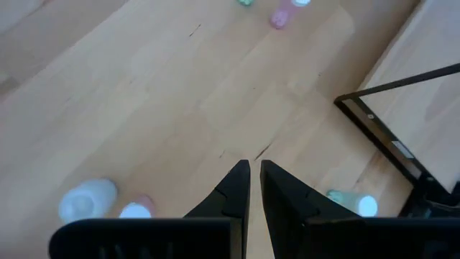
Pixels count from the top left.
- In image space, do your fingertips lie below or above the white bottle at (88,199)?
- Above.
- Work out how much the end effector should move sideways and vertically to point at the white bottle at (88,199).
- 5.1 inches to the left, 2.5 inches down.
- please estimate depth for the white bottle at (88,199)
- 7.5 inches.
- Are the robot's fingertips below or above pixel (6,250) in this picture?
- Above.
